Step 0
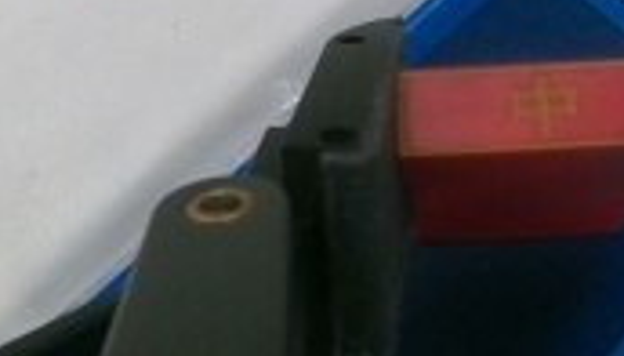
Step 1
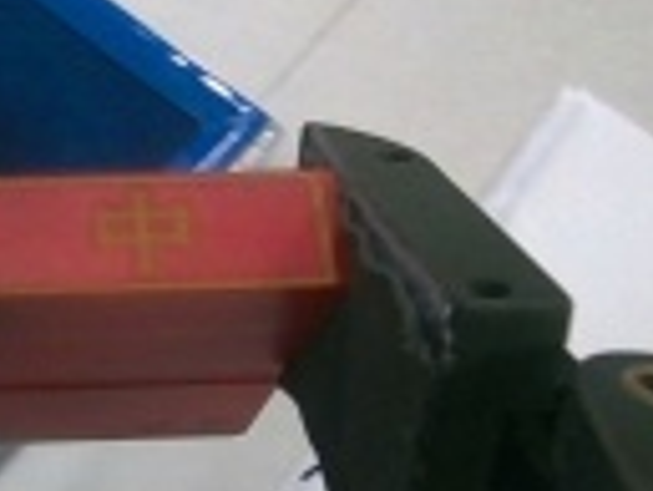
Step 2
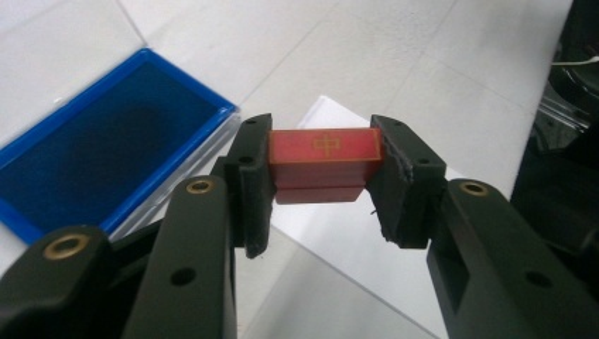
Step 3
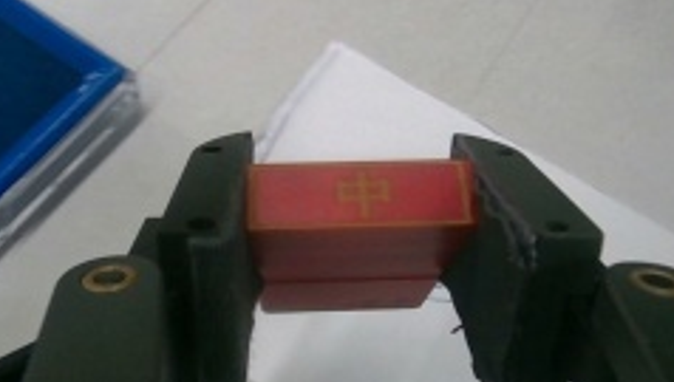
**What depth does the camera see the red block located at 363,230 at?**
9.5 cm.

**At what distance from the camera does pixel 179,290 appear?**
8.0 cm.

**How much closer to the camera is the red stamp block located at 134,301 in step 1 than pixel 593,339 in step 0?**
4.0 cm.

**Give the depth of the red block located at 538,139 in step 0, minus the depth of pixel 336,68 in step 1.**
-13.0 cm.

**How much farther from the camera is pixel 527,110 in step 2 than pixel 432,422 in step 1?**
17.2 cm.

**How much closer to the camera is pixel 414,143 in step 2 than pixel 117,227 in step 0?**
8.6 cm.

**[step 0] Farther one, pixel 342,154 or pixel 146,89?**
Pixel 146,89.

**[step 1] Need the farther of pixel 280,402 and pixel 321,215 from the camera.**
Pixel 280,402.

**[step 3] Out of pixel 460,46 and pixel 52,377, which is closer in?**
Pixel 52,377.

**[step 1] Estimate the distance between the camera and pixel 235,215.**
10.0 cm.

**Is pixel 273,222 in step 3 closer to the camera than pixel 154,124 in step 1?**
Yes.

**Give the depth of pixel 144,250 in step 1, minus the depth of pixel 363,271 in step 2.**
-8.8 cm.

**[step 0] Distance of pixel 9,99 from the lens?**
19.2 cm.

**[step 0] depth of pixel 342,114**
8.7 cm.

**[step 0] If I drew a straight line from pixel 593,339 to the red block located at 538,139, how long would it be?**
5.9 cm.

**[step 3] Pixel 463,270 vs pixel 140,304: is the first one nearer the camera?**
No.

